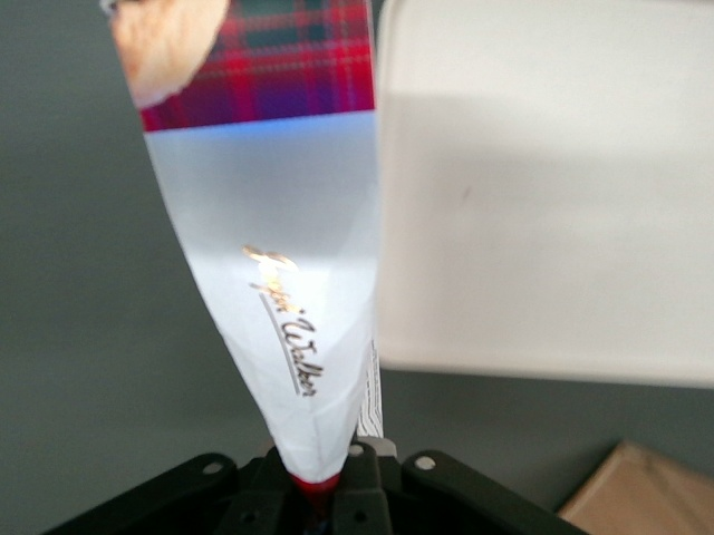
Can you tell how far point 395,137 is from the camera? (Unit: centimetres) Approximately 27.5 cm.
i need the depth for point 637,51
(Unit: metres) Roughly 0.259 m from the viewpoint.
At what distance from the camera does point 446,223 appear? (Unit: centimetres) 29.8 cm.
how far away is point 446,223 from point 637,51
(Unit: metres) Straight line: 0.151 m.
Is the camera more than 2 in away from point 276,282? Yes
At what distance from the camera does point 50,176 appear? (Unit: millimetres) Looks like 277 mm.
